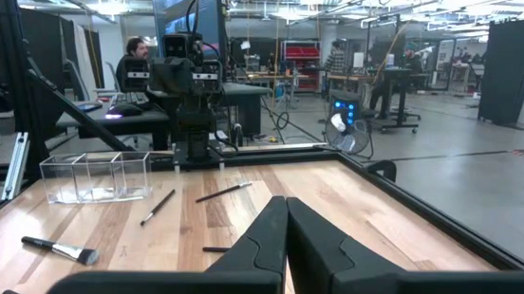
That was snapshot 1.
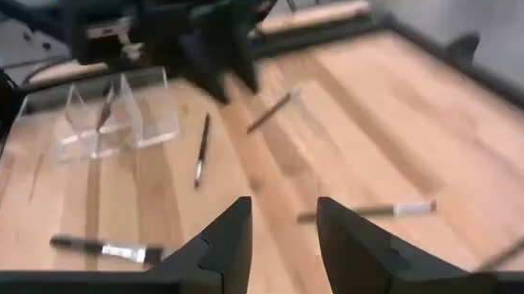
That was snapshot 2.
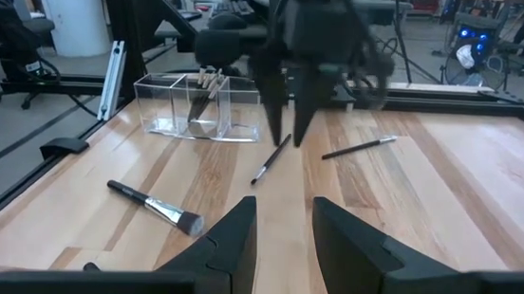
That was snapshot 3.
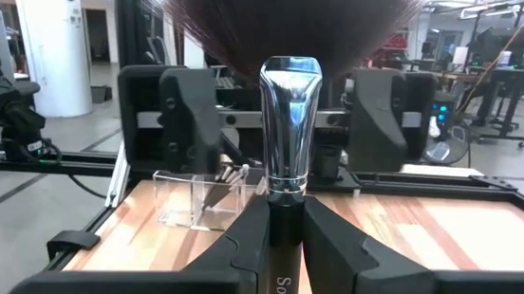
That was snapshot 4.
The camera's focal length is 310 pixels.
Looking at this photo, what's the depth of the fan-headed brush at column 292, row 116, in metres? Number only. 0.09
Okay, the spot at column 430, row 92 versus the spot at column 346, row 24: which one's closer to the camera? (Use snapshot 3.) spot at column 346, row 24
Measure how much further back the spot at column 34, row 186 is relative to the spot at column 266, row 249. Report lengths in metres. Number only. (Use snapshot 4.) 2.13
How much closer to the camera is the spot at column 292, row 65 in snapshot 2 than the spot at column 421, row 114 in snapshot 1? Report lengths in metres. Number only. 4.66
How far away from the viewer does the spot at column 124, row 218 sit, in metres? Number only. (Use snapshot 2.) 0.34
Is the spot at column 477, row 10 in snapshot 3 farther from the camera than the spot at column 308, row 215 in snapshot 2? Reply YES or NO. YES
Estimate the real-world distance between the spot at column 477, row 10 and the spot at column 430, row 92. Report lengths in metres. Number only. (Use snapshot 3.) 4.17
